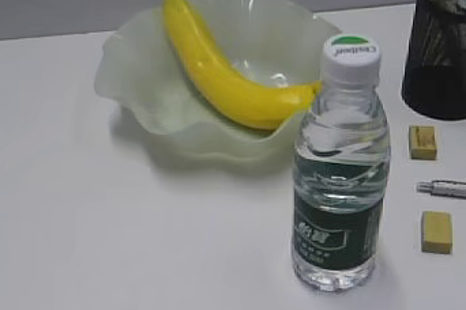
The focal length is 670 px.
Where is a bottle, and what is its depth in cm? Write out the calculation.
Pixel: (341, 182)
Endpoints: (293, 161), (388, 164)
Span in the image = √((388 - 293)² + (164 - 161)²) = 95 px
Actual span ≈ 5.6 cm
Distance from the camera = focal length · actual span / span in the image = 670 · 5.6 / 95 = 39.5 cm
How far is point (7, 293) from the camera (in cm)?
44.0
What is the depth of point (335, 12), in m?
0.725
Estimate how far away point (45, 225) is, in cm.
48.2
